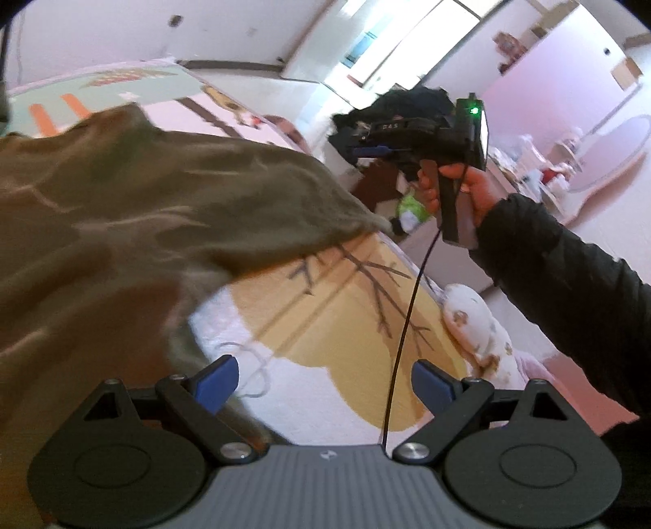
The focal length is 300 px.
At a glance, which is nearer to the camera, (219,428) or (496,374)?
(219,428)

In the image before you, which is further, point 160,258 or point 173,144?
point 173,144

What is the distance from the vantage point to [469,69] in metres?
2.143

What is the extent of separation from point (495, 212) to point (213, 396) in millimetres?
328

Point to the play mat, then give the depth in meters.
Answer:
(326, 326), 0.299 meters

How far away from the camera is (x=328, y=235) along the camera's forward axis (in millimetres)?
368

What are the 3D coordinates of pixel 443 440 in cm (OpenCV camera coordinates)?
(2.6, 3.5, 6.0)

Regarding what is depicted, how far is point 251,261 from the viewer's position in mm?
276

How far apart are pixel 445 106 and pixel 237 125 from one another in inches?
75.80

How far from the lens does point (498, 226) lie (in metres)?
0.300

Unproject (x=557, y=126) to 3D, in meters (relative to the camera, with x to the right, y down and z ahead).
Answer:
(1.166, -0.813, 1.067)

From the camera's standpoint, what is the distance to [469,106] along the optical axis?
11.50 inches

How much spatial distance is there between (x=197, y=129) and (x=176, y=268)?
0.264m

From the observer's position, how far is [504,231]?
0.296 metres

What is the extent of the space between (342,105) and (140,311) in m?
2.955

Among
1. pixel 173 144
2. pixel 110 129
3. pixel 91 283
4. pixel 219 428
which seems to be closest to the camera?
pixel 219 428

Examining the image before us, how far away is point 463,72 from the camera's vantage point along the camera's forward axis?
2188 millimetres

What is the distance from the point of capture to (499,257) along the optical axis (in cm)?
30.9
